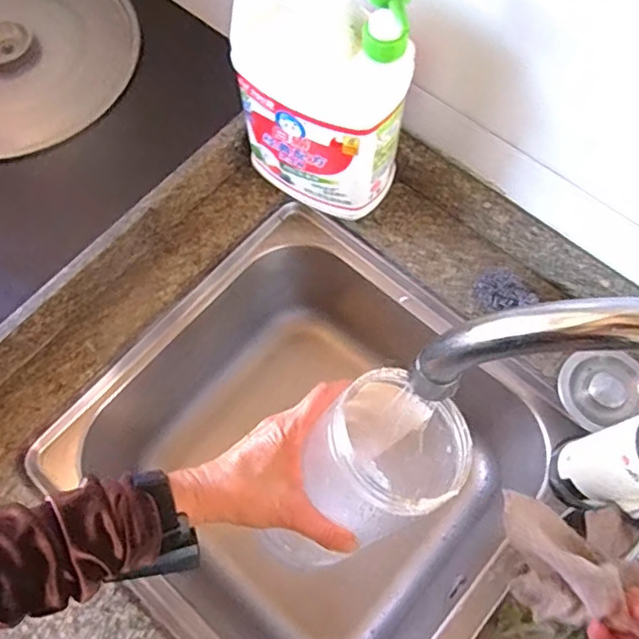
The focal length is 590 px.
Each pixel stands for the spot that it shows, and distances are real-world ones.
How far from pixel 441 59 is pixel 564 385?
31.3cm

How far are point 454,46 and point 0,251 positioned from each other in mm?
494

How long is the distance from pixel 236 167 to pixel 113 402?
0.930 feet

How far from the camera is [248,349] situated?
2.507 ft

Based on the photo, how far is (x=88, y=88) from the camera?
0.678 m

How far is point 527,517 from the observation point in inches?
17.21

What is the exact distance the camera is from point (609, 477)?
0.476 meters

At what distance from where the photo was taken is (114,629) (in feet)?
1.598

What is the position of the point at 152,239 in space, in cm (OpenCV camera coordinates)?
(-17.2, -8.2, 60.5)

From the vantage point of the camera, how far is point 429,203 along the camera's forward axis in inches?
25.10

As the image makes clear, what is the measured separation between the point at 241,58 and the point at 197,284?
228mm

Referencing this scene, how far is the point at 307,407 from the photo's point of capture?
1.421ft

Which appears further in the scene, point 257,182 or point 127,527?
point 257,182

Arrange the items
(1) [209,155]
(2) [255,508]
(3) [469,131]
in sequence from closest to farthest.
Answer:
(2) [255,508] → (3) [469,131] → (1) [209,155]

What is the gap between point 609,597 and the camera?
0.414 meters

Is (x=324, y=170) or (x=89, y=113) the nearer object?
(x=324, y=170)

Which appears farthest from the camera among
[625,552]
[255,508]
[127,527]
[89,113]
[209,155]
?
[89,113]

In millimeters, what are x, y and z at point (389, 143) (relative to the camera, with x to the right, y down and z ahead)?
(62, -156, 525)

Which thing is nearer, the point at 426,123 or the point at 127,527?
the point at 127,527

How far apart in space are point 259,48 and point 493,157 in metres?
0.232

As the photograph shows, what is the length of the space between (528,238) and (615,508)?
9.93 inches

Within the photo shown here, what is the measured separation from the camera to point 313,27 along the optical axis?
1.581 feet

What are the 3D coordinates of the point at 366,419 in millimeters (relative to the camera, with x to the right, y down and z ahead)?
(39, 82, 486)
